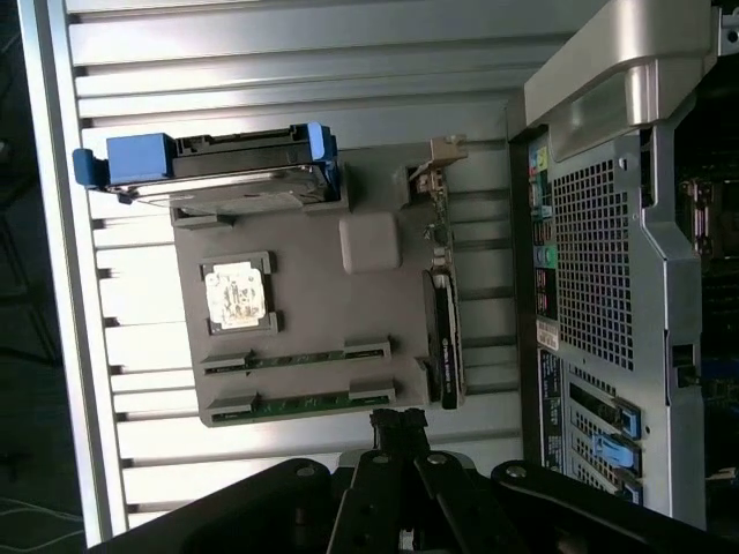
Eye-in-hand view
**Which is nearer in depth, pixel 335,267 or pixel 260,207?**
Pixel 260,207 is nearer the lens.

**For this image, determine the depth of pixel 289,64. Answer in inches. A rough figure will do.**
It's roughly 14 inches from the lens.

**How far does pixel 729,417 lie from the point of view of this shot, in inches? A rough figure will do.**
It's 14 inches away.

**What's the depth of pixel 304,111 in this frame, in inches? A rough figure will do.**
Its depth is about 14 inches.

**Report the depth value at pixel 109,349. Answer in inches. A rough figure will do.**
Around 15 inches.

